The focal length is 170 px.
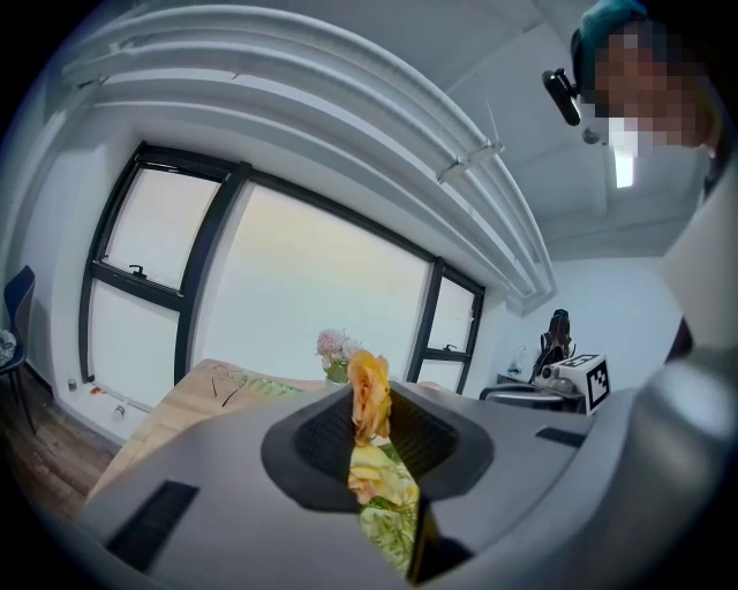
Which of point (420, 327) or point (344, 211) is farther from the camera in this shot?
point (420, 327)

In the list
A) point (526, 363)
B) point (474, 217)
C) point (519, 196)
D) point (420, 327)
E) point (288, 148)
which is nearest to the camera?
point (288, 148)

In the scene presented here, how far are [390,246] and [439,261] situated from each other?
1.514 ft

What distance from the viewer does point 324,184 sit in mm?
840

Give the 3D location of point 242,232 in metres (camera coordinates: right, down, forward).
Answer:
(-0.724, -0.362, 0.826)

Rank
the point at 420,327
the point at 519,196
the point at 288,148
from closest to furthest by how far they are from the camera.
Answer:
the point at 288,148
the point at 519,196
the point at 420,327

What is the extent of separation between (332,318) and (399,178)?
948 mm

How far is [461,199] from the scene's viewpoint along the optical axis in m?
0.991

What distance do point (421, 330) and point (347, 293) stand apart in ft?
2.198

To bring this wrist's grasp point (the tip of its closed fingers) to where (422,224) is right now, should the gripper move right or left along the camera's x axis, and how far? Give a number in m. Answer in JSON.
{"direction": "right", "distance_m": 0.312}

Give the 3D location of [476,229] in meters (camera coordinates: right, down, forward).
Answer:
(0.818, -0.509, 1.171)

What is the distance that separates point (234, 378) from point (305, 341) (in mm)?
547

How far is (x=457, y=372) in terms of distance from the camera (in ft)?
5.456

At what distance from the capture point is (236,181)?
70.3cm

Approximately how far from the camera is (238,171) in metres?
0.695

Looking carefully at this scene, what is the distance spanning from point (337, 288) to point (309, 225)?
434 mm

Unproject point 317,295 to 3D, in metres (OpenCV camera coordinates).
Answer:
(-0.321, -0.002, 1.034)

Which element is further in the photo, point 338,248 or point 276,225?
point 338,248

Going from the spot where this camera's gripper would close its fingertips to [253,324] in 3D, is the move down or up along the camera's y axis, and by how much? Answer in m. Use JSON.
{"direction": "down", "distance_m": 0.107}

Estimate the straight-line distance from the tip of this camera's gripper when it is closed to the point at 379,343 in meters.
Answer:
1.176

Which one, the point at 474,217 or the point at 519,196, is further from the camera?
the point at 474,217

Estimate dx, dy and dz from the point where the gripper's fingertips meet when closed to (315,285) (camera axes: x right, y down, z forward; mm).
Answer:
(-342, -118, 917)

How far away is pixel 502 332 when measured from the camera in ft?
5.192

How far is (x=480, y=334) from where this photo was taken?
1.670m

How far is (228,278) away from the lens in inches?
31.54

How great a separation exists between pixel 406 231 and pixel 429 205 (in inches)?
8.94

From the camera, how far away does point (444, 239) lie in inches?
43.09
